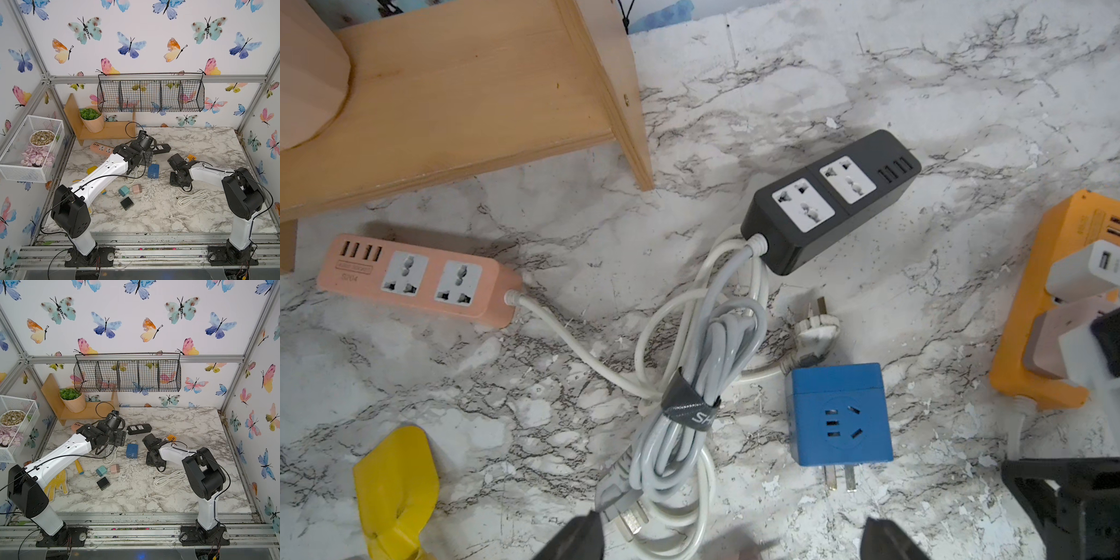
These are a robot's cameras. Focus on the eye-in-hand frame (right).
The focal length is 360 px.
| the plug near column 1093, row 269 lateral offset | Right: 9.3 inches. |
| the plug near column 1093, row 269 height off gripper centerline, wrist view | Up: 0.6 inches. |
| lateral gap to the orange strip near column 1069, row 223 | Right: 10.4 inches. |
